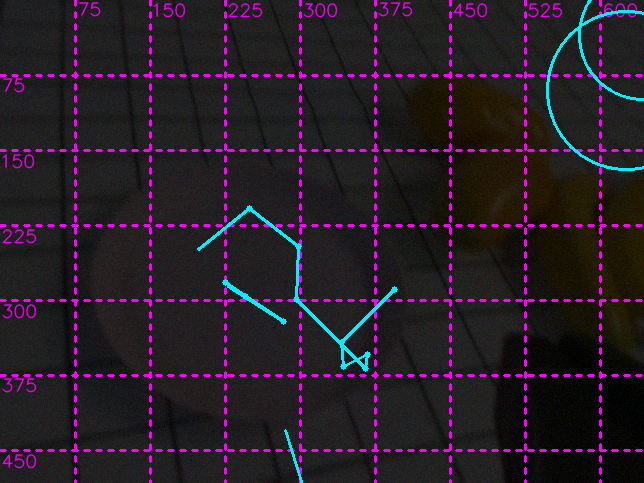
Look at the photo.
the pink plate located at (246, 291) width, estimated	18.5 cm
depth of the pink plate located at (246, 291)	38.0 cm
